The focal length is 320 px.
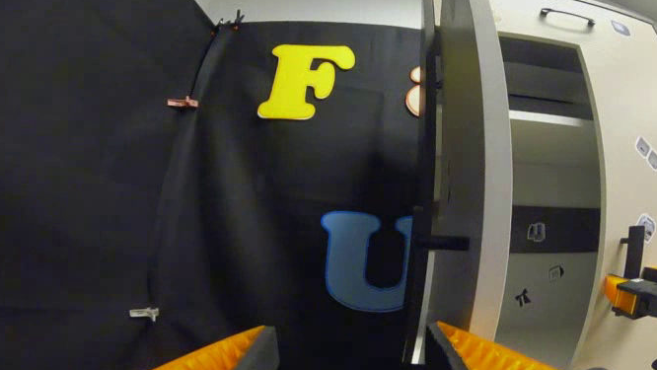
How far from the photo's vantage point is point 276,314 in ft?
2.726

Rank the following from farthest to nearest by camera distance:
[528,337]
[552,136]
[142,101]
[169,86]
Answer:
[169,86], [142,101], [528,337], [552,136]

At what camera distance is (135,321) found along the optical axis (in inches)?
29.88

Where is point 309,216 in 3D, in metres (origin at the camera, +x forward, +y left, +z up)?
(0.872, 0.054, -0.100)

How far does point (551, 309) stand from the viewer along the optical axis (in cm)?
54.0

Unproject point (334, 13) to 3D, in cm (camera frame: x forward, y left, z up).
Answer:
(119.8, -1.5, 85.5)

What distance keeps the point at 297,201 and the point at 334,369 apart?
56.5cm

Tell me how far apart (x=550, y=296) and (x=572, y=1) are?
0.754 m

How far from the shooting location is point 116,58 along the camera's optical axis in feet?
2.270

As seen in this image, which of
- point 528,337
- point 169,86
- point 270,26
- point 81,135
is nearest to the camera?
point 528,337

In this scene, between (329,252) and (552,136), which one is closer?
(552,136)

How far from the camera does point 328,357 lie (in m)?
0.769

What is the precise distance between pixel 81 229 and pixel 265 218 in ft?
1.758

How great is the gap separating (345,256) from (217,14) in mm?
1500

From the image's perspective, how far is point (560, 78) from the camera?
1.647 ft

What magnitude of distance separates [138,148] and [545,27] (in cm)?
107.4

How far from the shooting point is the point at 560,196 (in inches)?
22.91

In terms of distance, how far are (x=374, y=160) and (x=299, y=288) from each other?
457 mm

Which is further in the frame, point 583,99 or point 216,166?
point 216,166

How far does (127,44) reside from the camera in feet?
2.352

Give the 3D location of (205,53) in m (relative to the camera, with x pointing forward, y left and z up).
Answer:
(1.108, 0.505, 0.596)

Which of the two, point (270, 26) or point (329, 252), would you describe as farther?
point (270, 26)

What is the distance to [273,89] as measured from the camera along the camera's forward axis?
3.251 ft
